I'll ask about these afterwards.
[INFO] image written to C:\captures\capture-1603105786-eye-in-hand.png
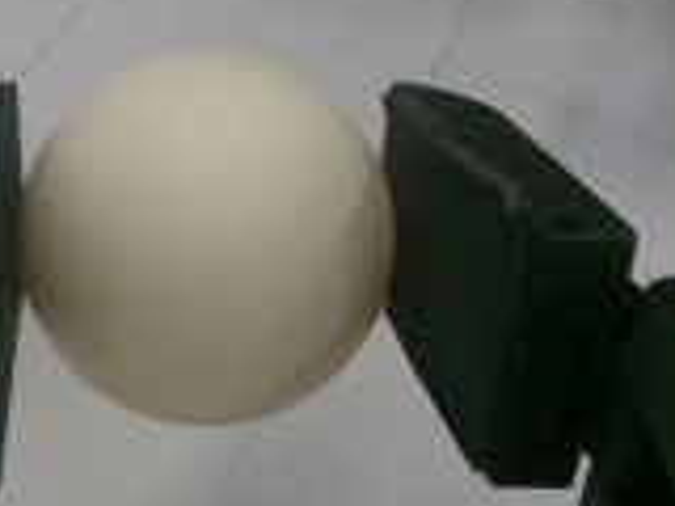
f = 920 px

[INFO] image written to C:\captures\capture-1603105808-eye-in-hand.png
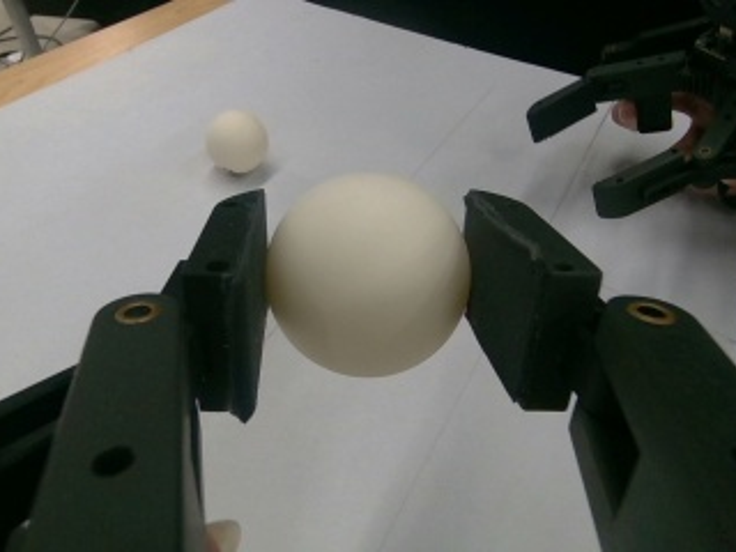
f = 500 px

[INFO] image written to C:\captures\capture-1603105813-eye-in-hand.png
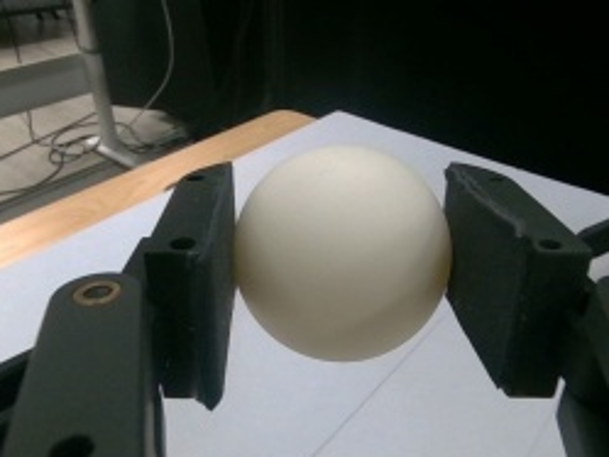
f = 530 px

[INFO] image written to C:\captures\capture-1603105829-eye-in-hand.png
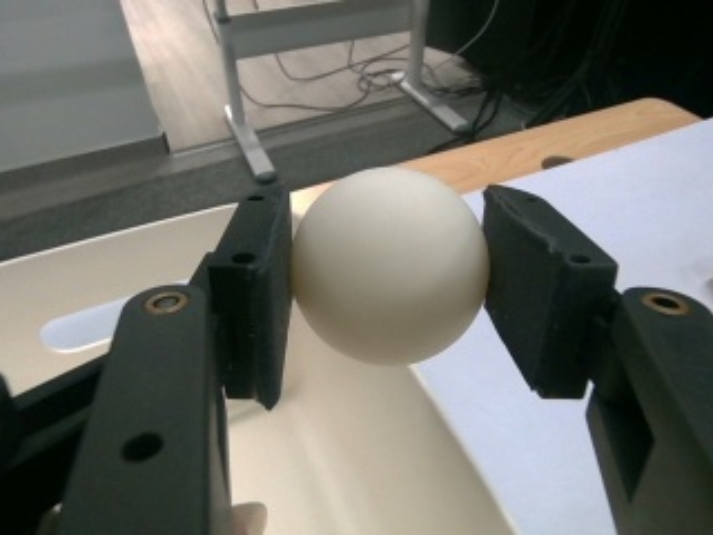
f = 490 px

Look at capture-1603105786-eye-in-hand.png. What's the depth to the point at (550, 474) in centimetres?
The range from the camera to the point at (550, 474) is 9.7 cm.
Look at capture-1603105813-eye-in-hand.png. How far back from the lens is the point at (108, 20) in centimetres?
From the lens, the point at (108, 20) is about 206.0 cm away.
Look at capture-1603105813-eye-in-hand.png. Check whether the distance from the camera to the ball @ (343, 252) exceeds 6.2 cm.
yes
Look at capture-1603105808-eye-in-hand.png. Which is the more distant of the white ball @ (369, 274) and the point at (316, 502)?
Of the white ball @ (369, 274) and the point at (316, 502), the one sitting further away is the point at (316, 502).
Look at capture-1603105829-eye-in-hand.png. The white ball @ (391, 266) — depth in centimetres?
The range from the camera to the white ball @ (391, 266) is 10.3 cm.
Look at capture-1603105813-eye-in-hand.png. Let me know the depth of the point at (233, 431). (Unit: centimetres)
Measured from the camera, the point at (233, 431) is 30.1 cm away.
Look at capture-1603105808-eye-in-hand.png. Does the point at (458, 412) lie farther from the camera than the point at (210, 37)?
no
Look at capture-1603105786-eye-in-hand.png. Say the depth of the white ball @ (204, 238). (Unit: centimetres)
The depth of the white ball @ (204, 238) is 9.5 cm.
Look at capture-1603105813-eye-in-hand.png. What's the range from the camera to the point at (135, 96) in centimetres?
The distance between the lens and the point at (135, 96) is 214.6 cm.
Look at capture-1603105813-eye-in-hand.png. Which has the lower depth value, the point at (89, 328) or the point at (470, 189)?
Measured from the camera, the closer of the point at (89, 328) and the point at (470, 189) is the point at (89, 328).
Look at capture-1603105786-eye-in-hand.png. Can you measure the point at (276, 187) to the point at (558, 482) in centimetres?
The distance separating the point at (276, 187) and the point at (558, 482) is roughly 4.1 cm.
